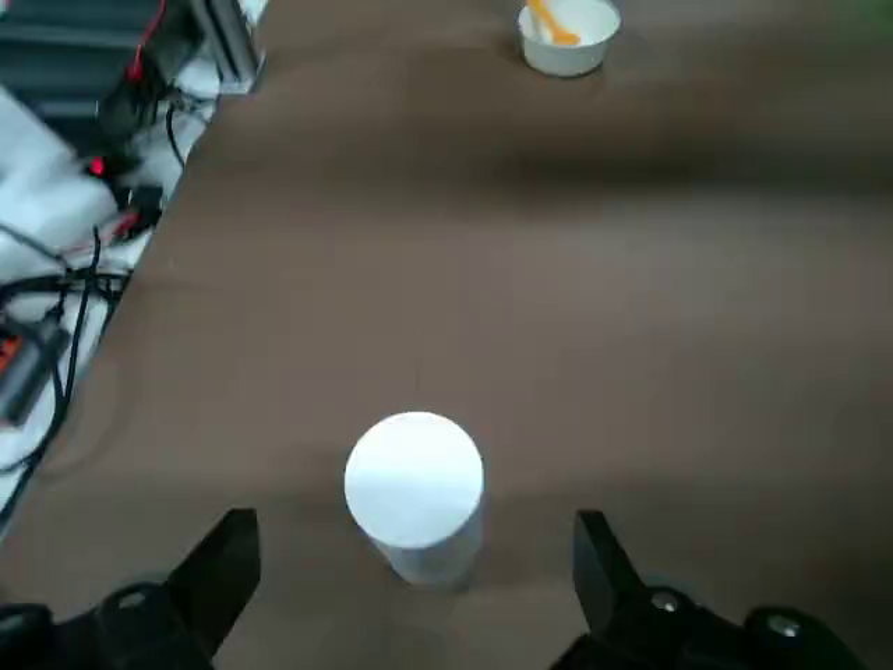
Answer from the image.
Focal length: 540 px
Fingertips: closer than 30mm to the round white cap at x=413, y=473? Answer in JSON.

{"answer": false}

